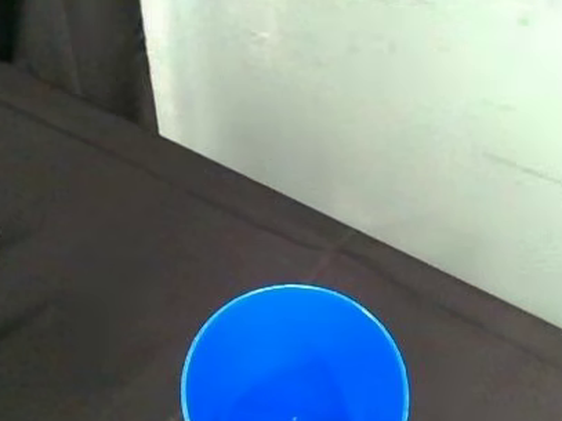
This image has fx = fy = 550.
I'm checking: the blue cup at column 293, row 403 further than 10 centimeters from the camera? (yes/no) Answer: Yes
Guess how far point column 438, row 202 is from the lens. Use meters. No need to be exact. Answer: Roughly 0.75 meters
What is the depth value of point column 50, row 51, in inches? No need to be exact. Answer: Roughly 32 inches
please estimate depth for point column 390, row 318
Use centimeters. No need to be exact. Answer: Roughly 42 centimeters
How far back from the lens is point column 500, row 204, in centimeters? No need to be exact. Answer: Roughly 69 centimeters
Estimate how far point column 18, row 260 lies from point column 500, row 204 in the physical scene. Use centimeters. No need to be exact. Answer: Roughly 56 centimeters
